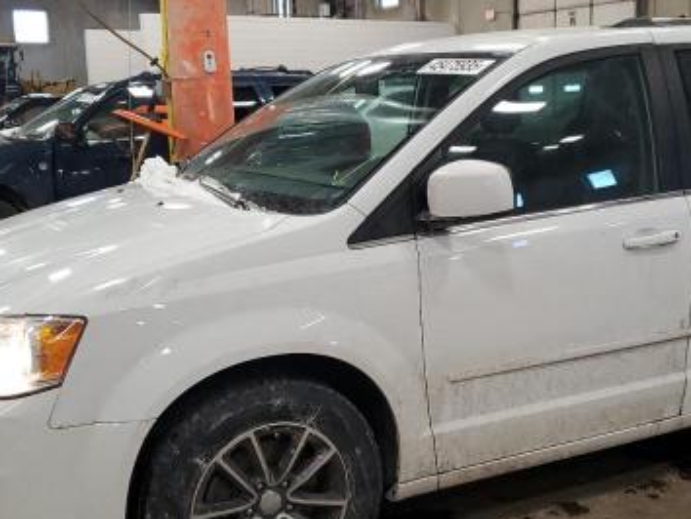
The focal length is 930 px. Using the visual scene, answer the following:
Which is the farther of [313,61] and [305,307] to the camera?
[313,61]

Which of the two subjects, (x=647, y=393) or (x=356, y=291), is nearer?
(x=356, y=291)

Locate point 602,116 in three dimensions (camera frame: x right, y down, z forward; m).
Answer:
(0.86, -0.48, 3.06)

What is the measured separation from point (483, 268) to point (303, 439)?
0.73 metres

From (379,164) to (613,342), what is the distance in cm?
99

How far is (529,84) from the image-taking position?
9.75 feet

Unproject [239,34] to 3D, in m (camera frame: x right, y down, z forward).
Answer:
(-1.92, -4.14, 17.49)

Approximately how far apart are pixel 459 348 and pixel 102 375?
1019 mm

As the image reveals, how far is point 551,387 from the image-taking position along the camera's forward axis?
2.95 metres

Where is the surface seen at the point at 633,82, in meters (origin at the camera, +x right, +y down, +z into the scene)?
(0.98, -0.61, 3.11)

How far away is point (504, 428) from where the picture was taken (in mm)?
2904

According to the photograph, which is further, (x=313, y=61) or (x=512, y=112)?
(x=313, y=61)

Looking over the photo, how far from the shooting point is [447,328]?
2.76m

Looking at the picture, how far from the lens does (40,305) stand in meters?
2.46

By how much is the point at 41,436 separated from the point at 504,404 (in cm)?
134

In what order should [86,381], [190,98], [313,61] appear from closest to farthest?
[86,381] → [190,98] → [313,61]

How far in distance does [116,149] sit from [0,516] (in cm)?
623

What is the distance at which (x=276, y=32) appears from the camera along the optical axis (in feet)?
58.2

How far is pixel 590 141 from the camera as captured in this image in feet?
9.92

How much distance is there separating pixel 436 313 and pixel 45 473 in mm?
1128

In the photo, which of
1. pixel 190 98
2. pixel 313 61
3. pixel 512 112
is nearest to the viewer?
pixel 512 112

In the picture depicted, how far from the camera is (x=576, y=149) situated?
3.00 meters

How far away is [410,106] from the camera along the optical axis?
9.98 ft
